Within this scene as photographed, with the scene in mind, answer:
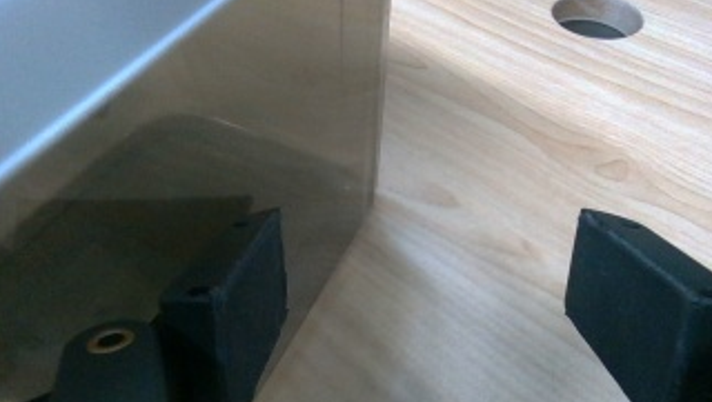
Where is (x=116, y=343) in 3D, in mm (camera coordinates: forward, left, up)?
(68, 33, -20)

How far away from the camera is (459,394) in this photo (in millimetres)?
142

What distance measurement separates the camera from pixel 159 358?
0.063m

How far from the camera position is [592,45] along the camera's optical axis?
252 millimetres

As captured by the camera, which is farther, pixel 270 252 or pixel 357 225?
pixel 357 225

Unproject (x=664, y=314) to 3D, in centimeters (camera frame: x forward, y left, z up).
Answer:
(7.2, -4.8, -1.8)

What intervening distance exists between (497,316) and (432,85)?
0.413 feet

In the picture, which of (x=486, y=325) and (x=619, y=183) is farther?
(x=619, y=183)

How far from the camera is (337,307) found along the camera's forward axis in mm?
164

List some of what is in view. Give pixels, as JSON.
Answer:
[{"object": "shiny box wall", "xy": [134, 178]}]

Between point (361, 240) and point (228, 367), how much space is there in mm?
112

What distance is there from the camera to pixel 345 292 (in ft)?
0.550

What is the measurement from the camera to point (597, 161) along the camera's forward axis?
0.199 m

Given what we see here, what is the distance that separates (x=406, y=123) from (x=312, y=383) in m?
0.124

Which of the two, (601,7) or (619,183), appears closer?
(619,183)

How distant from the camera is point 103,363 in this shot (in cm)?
6.2

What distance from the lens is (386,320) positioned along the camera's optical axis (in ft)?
0.523
